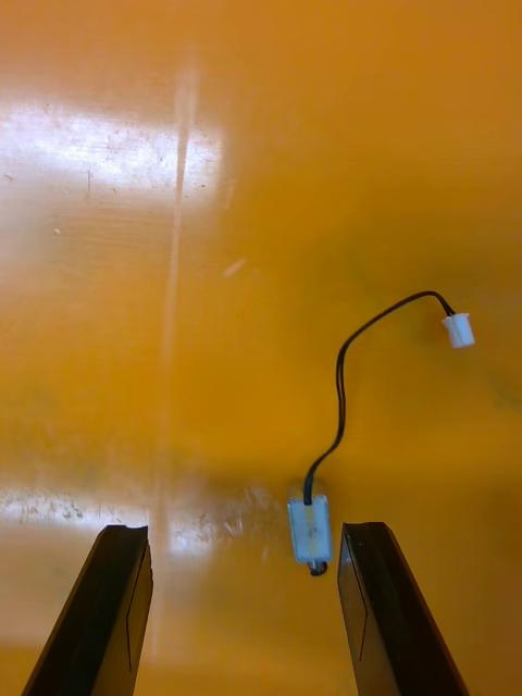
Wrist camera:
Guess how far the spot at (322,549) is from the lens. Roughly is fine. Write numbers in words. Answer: Twelve centimetres.
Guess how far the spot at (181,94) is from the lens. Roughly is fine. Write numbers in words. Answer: Eleven centimetres.
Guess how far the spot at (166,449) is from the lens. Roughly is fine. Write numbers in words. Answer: Thirteen centimetres.
